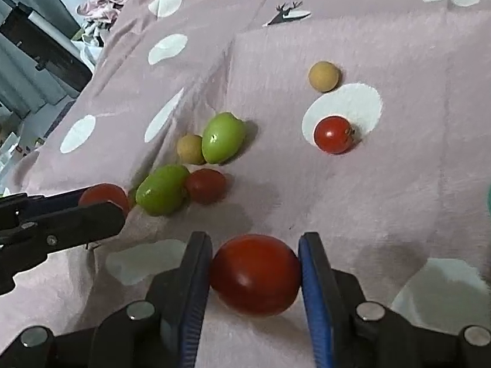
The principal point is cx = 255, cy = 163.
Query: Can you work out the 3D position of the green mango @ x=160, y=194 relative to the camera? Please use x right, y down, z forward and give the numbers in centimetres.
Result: (-7.9, 3.4, 28.1)
